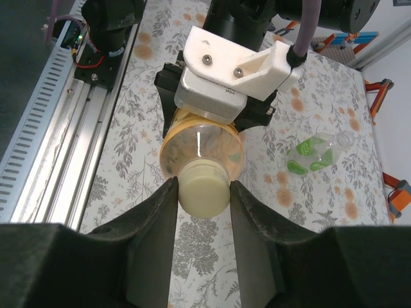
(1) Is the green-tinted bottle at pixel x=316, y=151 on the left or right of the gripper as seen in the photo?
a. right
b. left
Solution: a
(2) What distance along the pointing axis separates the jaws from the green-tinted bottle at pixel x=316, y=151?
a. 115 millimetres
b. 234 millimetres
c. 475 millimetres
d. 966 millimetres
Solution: b
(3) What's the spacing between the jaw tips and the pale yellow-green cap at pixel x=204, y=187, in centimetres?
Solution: 1.0 centimetres
